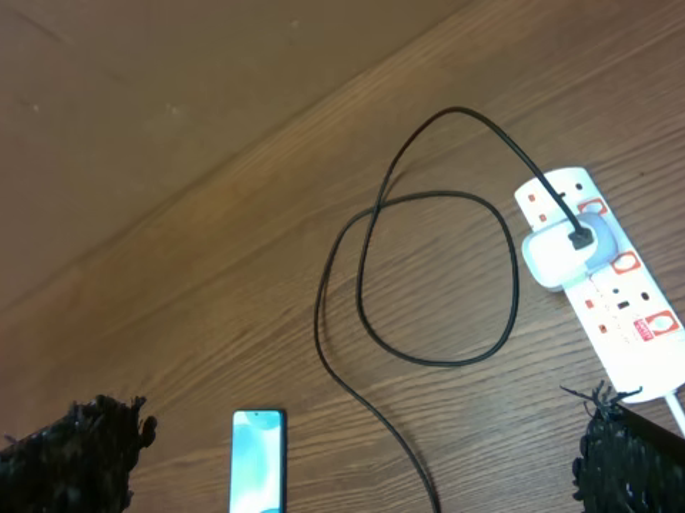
Input: Compute the lateral displacement of the white plug block @ 641,339 from the center of the fingertips. In meters, please.
Output: right by 0.214
Input: What distance separates the white plug block @ 641,339 from the camera (meters)? Just the number.
Output: 0.360
